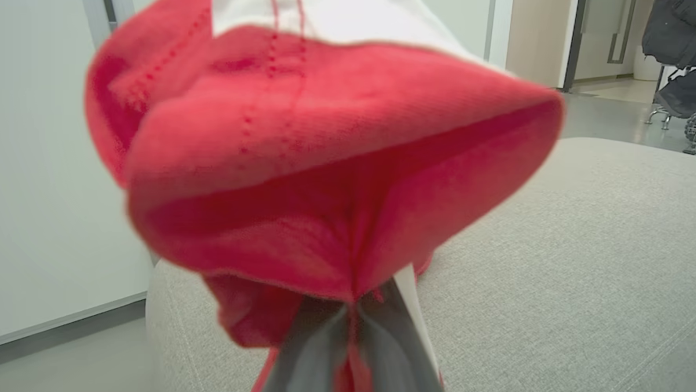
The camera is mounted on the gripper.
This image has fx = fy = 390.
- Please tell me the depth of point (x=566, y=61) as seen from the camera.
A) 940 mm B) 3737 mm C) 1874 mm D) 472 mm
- B
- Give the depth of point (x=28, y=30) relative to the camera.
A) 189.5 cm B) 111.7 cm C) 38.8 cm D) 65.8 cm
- D
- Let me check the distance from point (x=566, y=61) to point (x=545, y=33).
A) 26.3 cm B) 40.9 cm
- B
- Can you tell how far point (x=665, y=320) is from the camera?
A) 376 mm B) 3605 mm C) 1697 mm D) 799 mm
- A
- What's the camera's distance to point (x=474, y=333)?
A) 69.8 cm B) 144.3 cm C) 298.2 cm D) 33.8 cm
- D
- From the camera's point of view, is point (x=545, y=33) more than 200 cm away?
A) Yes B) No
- A
